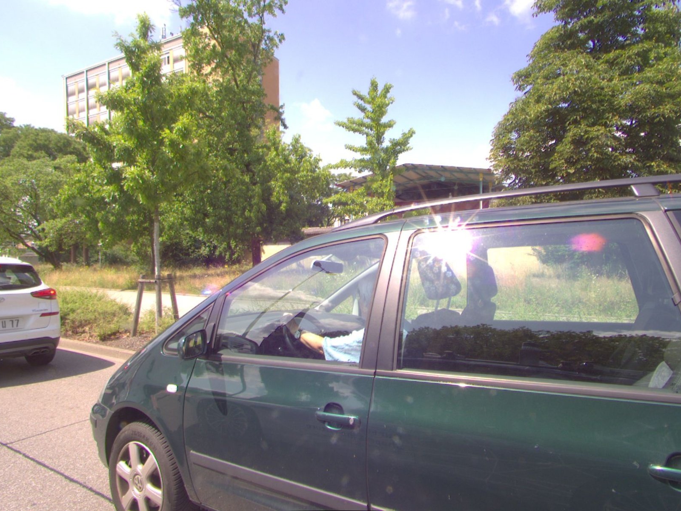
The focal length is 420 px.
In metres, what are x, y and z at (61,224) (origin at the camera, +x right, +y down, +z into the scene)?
(-17.27, -1.82, 25.78)

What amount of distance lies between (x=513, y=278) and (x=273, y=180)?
1883cm

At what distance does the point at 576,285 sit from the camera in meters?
1.33

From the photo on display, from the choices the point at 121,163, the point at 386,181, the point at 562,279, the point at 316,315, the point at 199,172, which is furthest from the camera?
the point at 386,181

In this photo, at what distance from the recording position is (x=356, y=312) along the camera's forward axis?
341 cm

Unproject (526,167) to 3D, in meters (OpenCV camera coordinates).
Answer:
(6.40, -2.89, 14.49)

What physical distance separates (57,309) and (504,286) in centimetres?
670

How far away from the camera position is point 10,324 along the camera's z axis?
5549 mm

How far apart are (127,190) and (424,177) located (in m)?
44.1

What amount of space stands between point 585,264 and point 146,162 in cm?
809

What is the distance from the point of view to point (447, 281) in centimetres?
169

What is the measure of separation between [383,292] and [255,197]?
17.9m

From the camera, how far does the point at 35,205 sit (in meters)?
27.2

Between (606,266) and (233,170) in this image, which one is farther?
(233,170)

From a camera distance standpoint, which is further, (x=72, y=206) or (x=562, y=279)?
(x=72, y=206)

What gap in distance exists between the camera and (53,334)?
19.7 feet

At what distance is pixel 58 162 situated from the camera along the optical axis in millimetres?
28728

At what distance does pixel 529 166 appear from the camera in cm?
1430

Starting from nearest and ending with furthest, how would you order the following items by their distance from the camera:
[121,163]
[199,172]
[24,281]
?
[24,281] → [121,163] → [199,172]

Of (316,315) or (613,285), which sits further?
(316,315)

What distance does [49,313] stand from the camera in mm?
5963

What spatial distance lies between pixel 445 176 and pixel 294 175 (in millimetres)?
32117

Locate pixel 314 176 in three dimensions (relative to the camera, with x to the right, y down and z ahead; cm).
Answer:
(-109, -320, 1772)
